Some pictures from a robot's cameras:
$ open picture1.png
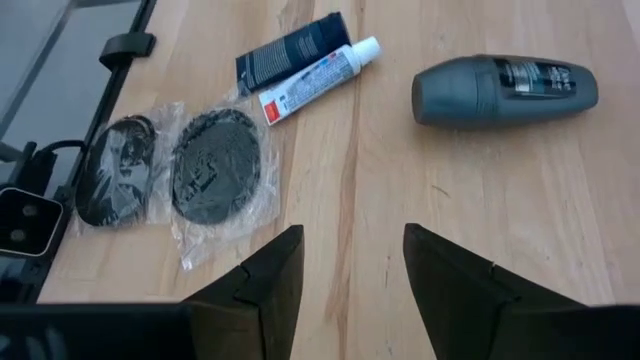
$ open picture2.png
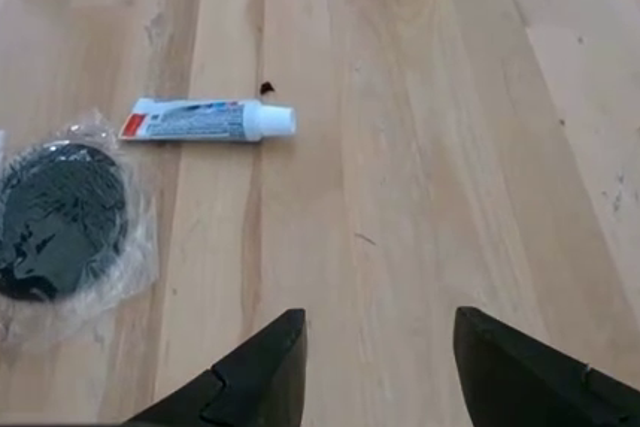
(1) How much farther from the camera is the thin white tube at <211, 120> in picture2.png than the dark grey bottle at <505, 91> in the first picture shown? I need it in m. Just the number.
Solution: 0.088
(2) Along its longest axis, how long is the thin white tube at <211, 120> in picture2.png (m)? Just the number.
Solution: 0.104
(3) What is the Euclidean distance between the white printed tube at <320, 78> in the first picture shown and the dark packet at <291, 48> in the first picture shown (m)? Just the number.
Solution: 0.039
